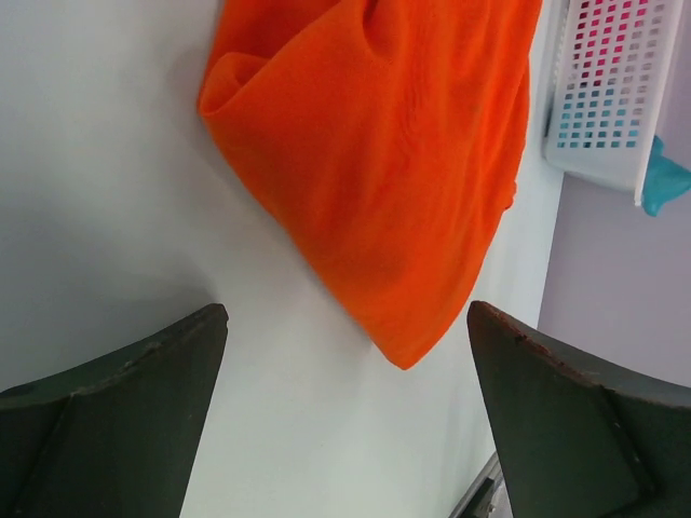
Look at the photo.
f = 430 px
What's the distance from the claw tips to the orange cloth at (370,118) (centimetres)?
6.5 cm
